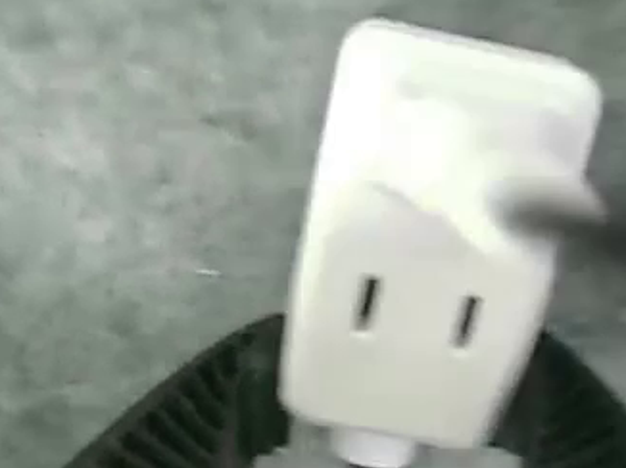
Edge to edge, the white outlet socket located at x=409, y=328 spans 2.9 centimetres.
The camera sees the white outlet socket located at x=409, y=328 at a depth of 10.4 centimetres.
